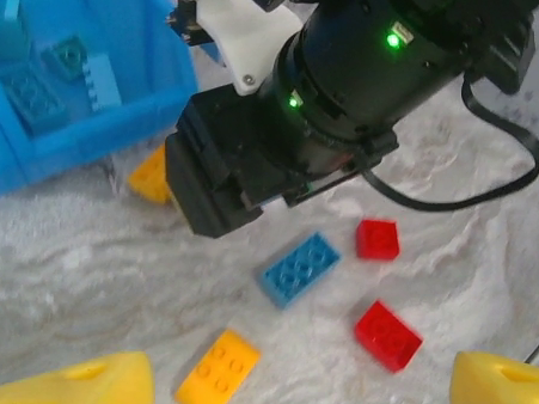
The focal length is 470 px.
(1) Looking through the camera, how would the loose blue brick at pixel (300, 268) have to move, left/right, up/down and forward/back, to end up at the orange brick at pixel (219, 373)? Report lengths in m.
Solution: Left 0.057 m, then down 0.064 m, then back 0.059 m.
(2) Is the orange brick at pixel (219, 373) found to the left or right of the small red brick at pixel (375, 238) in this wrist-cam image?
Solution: Left.
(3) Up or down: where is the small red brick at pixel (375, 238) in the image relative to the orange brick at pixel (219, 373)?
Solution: Up.
